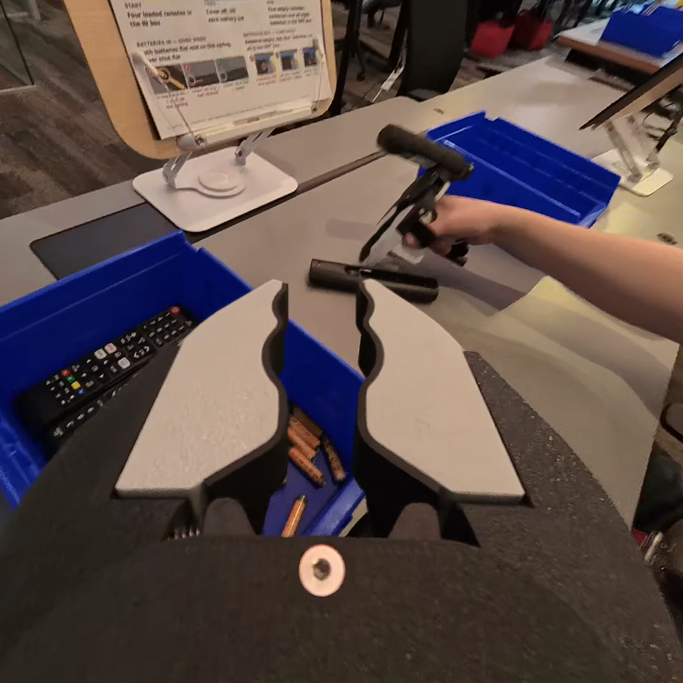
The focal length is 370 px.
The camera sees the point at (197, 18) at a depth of 358 millimeters.
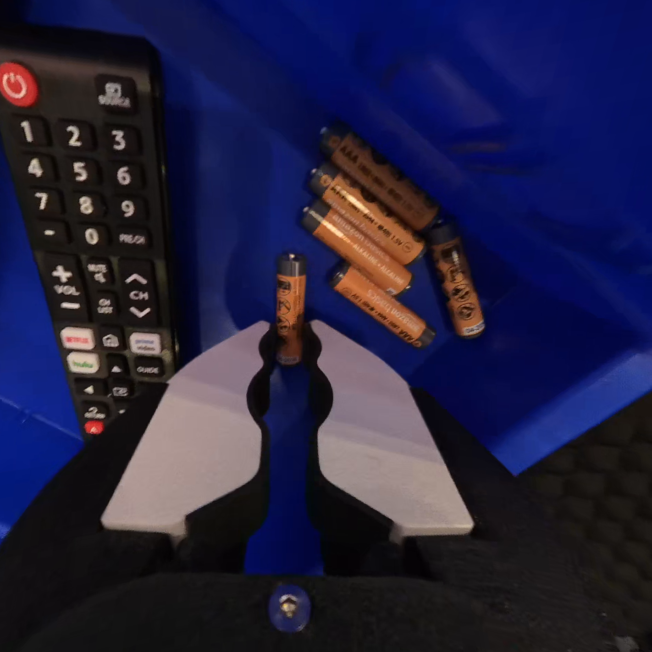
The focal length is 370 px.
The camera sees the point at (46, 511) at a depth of 58 millimeters.
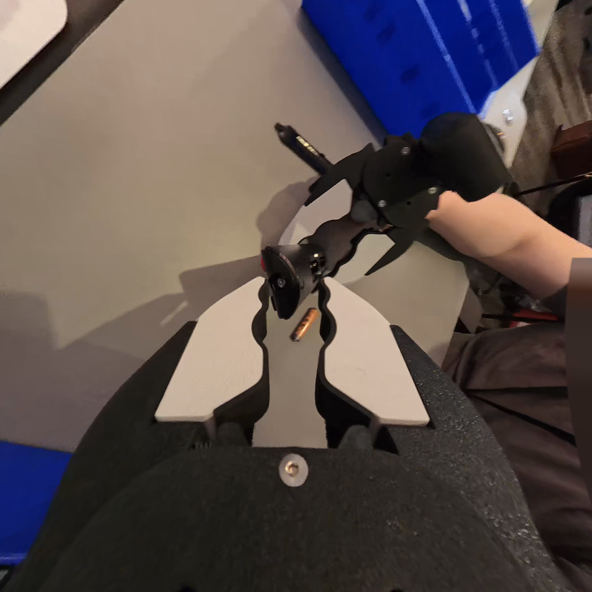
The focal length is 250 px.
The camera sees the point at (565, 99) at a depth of 2499 millimeters.
